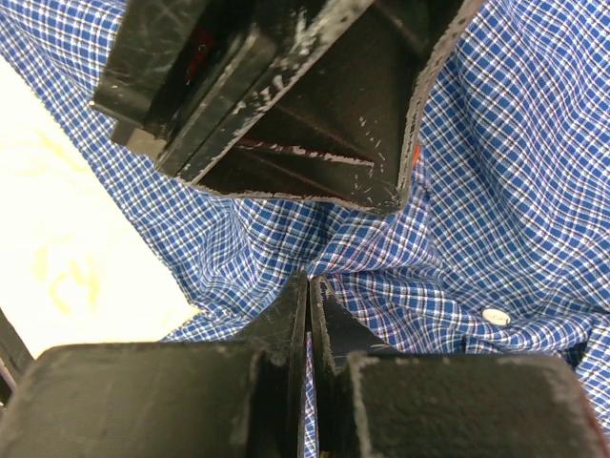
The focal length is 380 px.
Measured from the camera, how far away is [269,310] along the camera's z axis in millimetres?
102

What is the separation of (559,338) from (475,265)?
50 millimetres

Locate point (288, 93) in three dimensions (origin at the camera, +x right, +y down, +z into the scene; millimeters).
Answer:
(-6, -32, 85)

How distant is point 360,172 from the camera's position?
0.12 meters

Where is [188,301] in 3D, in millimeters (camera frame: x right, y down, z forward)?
(-78, 42, 235)

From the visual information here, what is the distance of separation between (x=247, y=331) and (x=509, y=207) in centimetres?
14.5

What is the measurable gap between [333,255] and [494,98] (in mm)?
102

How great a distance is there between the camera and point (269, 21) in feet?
0.19

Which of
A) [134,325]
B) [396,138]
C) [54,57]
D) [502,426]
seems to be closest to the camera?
[502,426]

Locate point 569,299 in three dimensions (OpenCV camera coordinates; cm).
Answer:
(12.5, 3.1, 18.1)

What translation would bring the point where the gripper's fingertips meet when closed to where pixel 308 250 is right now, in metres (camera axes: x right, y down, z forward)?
(-0.001, -0.010, 0.053)

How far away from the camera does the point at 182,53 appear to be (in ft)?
0.23

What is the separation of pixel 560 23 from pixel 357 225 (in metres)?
0.14

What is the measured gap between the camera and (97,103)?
0.07 meters

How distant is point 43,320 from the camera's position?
0.26 m

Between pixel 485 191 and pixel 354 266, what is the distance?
0.285 ft

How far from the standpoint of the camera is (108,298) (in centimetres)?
24.6

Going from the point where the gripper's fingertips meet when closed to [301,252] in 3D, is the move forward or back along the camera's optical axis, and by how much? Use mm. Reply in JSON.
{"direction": "forward", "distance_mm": 52}

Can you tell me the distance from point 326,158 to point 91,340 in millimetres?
234

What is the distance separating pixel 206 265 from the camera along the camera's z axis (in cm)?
22.7

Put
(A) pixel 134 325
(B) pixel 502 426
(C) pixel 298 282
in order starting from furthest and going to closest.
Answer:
1. (A) pixel 134 325
2. (C) pixel 298 282
3. (B) pixel 502 426

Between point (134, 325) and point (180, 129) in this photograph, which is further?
point (134, 325)

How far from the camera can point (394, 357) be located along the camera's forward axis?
33 mm

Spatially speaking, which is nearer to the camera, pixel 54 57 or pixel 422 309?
pixel 422 309

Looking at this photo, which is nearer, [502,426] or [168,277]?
[502,426]

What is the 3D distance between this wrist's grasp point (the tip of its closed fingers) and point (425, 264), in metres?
0.05

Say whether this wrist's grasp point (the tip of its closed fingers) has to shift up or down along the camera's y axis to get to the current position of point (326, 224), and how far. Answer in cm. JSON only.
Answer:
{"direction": "up", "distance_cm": 2.3}
